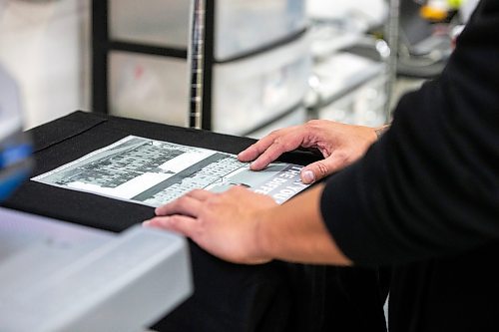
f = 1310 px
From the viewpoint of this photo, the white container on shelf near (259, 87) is 3.14 m away.
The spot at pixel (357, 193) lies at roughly 1.55 m from the camera.
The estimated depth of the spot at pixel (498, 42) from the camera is 1.51 m.
